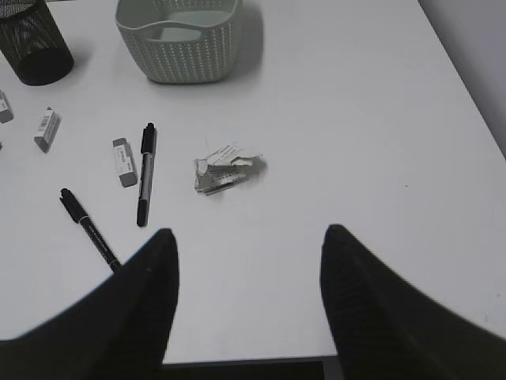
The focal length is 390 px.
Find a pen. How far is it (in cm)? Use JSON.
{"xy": [150, 132], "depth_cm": 45.6}
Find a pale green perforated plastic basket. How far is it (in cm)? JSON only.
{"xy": [182, 41], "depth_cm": 44.9}
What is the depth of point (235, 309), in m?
0.332
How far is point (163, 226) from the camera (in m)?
0.385
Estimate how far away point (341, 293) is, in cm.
10.0
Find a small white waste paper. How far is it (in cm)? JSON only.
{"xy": [222, 169], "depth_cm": 40.9}
